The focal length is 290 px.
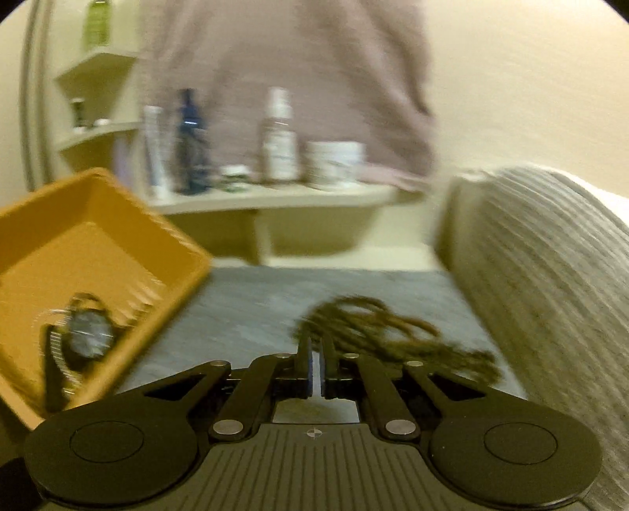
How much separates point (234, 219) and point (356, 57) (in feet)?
0.95

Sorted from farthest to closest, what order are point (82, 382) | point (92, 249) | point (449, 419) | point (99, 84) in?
point (99, 84), point (92, 249), point (82, 382), point (449, 419)

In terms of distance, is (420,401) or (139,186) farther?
(139,186)

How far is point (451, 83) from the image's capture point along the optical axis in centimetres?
34.4

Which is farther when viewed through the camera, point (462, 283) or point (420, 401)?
point (462, 283)

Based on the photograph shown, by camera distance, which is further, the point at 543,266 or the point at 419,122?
the point at 419,122

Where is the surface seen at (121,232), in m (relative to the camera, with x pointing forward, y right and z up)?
(0.317, -0.248, 0.050)

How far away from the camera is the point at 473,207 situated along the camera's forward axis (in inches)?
14.64

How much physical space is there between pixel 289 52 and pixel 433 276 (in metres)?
0.35

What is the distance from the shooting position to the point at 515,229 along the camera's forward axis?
227 millimetres

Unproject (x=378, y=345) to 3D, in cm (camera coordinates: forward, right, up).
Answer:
(22.0, 5.0, -5.7)

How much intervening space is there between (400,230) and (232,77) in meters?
0.33

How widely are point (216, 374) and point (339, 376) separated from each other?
39 millimetres

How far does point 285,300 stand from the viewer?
0.31 metres

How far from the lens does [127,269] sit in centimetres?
31.5

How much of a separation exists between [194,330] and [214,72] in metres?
0.34

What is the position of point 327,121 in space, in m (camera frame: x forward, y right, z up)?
(0.355, 0.017, 0.201)

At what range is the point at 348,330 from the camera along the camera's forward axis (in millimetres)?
242

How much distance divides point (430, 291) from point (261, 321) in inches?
7.30

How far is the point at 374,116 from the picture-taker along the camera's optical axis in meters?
0.34

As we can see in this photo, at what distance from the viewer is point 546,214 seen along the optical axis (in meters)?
0.20

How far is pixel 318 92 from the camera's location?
13.27 inches

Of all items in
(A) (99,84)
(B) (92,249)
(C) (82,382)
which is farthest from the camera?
(A) (99,84)
